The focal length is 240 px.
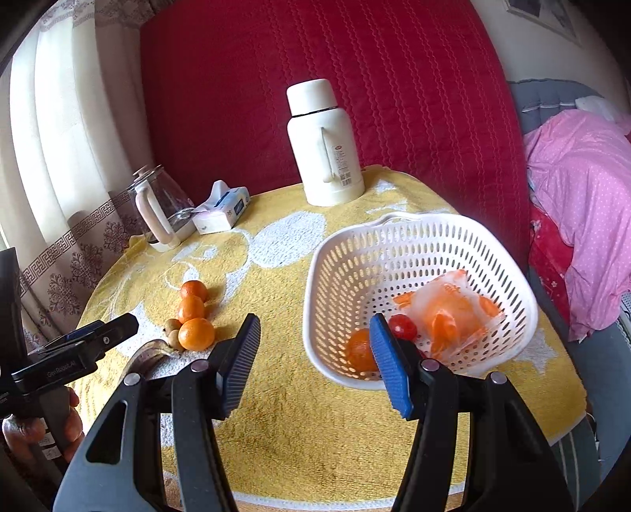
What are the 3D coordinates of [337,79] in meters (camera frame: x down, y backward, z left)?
(-0.713, -0.767, -0.099)

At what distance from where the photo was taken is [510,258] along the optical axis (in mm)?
143

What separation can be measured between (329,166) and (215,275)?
26.1 centimetres

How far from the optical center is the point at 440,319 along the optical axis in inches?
6.23

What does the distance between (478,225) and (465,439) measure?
7.23 inches

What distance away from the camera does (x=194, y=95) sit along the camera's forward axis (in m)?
0.837

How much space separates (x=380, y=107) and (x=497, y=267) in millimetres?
873

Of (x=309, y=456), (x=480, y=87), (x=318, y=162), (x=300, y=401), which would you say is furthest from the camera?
(x=480, y=87)

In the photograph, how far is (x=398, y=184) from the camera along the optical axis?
471 mm

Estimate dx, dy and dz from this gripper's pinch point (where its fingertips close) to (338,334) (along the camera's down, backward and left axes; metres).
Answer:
(0.025, -0.058, -0.020)

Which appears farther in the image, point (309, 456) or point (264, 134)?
point (264, 134)

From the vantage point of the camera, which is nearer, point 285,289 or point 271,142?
point 285,289

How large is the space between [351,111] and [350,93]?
77 millimetres

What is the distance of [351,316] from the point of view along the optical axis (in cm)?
22.6

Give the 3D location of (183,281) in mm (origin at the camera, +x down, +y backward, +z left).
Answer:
(40, -380, 225)

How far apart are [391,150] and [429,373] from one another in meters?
0.943

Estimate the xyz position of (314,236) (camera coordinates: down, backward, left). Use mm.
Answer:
(-35, -376, -2)

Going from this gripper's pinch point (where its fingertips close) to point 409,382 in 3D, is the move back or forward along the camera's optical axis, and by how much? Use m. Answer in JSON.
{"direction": "back", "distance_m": 0.060}

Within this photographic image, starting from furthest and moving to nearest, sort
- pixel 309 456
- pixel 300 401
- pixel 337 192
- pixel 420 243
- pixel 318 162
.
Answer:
pixel 337 192 > pixel 318 162 > pixel 420 243 > pixel 300 401 > pixel 309 456

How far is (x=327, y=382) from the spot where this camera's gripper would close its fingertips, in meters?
0.092

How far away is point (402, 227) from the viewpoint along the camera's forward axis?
0.230m

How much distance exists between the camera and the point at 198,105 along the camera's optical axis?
2.819ft

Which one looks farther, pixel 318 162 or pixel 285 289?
pixel 318 162

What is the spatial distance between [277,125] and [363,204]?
674 mm

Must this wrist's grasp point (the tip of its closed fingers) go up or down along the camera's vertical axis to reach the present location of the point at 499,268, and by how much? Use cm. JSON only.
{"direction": "up", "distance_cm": 2.8}

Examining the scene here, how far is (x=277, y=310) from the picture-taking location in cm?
27.2

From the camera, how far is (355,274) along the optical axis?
0.251 meters
